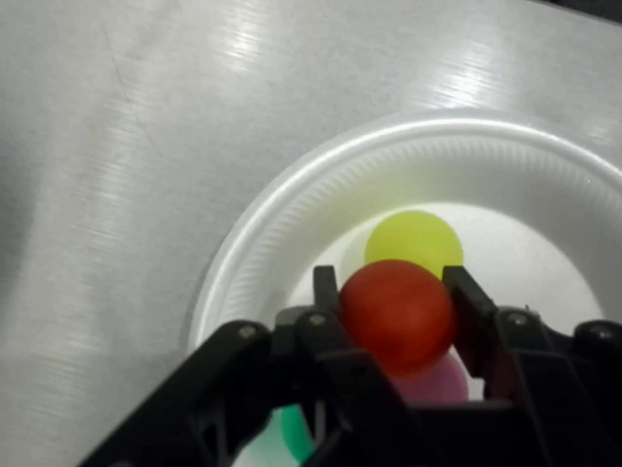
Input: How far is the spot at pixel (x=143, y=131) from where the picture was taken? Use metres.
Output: Its depth is about 0.218 m.
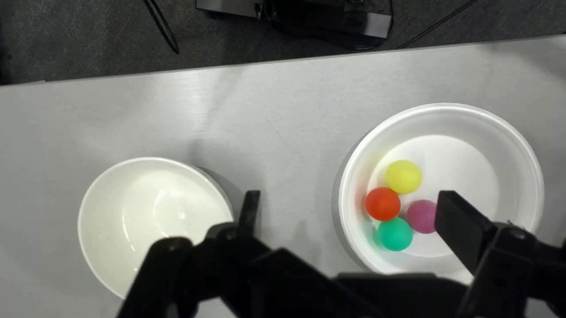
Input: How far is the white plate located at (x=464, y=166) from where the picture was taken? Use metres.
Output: Its depth is about 0.384 m.
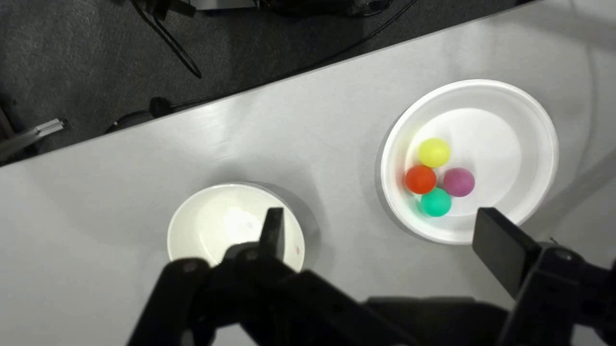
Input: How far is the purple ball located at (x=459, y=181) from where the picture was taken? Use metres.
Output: Its depth is about 0.448 m.
